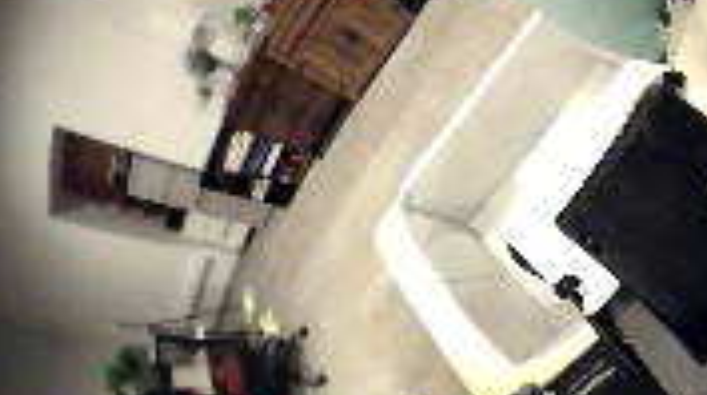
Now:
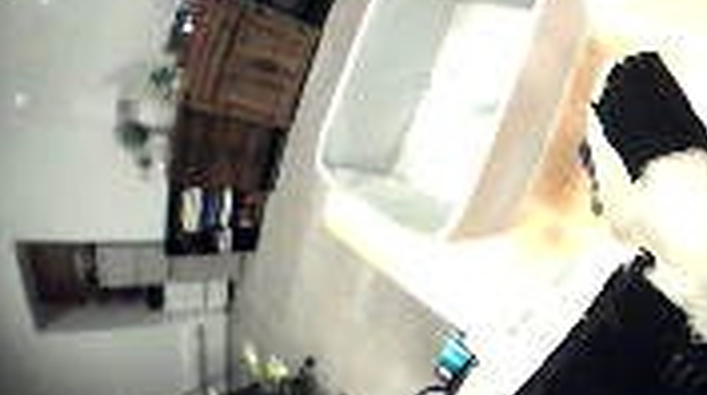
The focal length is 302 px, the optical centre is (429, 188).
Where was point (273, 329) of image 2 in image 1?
[278, 286]
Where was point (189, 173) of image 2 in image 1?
[245, 116]
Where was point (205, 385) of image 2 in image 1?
[195, 316]
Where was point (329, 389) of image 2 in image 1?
[312, 364]
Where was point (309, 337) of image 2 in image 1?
[310, 307]
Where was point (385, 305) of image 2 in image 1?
[394, 310]
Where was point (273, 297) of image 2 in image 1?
[288, 257]
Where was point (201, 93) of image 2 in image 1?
[280, 44]
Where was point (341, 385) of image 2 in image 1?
[325, 364]
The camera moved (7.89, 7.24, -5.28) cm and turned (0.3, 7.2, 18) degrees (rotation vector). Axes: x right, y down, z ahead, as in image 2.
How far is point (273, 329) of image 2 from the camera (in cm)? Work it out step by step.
Match in image 1: (278, 286)
Lens distortion: too large to triangulate
Depth by eye ~ 225.0 cm
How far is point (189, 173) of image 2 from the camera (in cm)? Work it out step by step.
Match in image 1: (245, 116)
Lens distortion: too large to triangulate
Depth by eye ~ 176.8 cm
